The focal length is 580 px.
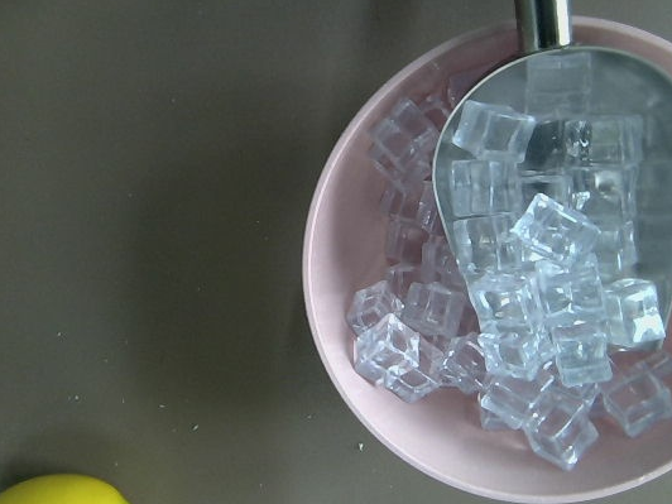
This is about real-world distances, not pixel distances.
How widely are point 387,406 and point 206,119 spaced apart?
7.32 inches

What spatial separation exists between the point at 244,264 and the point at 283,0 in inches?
5.98

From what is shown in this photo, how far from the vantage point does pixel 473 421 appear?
29.8 cm

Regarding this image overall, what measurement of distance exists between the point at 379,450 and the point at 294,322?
0.093 meters

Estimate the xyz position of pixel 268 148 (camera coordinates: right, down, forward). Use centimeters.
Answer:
(-3.9, -6.0, 33.3)

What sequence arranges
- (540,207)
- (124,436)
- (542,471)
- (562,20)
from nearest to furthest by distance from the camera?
(562,20), (540,207), (542,471), (124,436)

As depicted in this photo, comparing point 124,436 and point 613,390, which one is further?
point 124,436

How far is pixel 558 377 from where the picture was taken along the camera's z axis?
26.1 centimetres

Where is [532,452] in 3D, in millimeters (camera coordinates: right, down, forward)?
(92, 94, 280)

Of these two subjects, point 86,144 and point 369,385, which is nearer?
point 369,385

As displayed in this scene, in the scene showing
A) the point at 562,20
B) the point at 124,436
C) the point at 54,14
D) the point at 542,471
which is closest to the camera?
the point at 562,20

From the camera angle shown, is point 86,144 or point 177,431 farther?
point 177,431

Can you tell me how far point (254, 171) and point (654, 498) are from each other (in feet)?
1.013

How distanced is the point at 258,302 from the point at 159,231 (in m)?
0.071

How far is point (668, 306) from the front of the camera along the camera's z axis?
250mm

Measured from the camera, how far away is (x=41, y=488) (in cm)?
32.3

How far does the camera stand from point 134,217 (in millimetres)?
339

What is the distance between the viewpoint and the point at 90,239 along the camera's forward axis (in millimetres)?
340

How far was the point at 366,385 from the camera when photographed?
275 millimetres

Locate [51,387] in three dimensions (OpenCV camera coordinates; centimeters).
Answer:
(-17.2, 8.2, 35.2)

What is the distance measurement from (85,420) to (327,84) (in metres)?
0.248

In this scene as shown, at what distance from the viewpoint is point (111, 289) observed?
1.130 feet

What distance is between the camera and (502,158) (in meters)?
0.246
